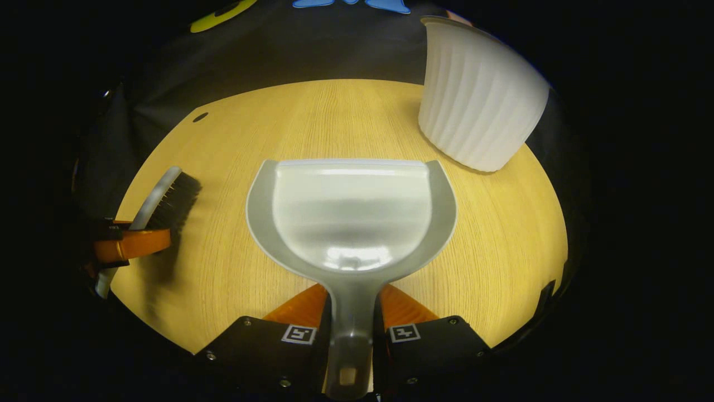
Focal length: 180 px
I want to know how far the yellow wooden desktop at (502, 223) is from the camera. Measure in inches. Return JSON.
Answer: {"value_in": 7.1}
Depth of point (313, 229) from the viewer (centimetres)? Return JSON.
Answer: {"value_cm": 16.0}
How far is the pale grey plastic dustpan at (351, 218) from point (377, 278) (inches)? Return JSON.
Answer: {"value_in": 2.7}
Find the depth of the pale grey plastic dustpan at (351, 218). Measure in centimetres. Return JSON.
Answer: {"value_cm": 16.6}
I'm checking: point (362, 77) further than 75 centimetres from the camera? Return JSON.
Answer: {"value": false}
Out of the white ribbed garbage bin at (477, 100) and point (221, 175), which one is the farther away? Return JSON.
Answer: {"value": "point (221, 175)"}
